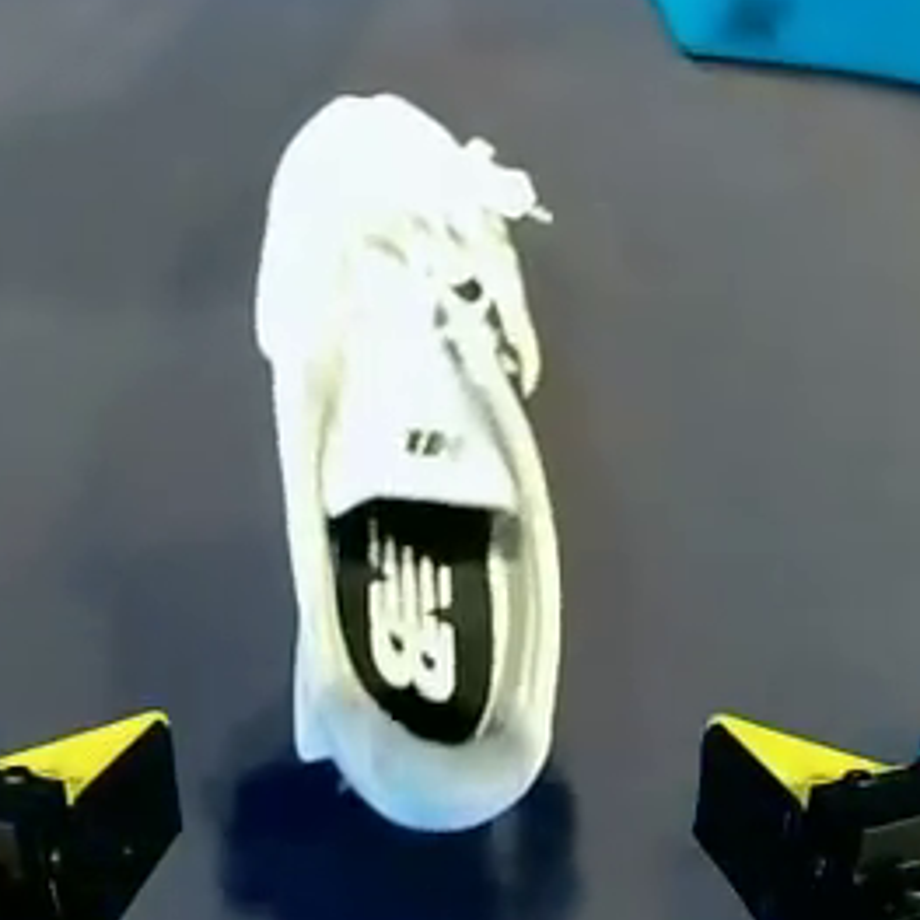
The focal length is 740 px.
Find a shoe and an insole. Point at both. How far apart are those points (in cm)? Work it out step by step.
Shoe: at (386, 309), depth: about 22.1 cm
Insole: at (411, 561), depth: about 24.7 cm
Gap in the image plane: about 8.0 cm
Depth gap = 24.7 - 22.1 = 2.6 cm
Total distance = sqrt(gap in the image plane^2 + depth gap^2) = sqrt(8.0^2 + 2.6^2) = 8.4 cm
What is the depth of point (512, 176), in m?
0.268
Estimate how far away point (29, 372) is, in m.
0.299
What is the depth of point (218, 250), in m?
0.324
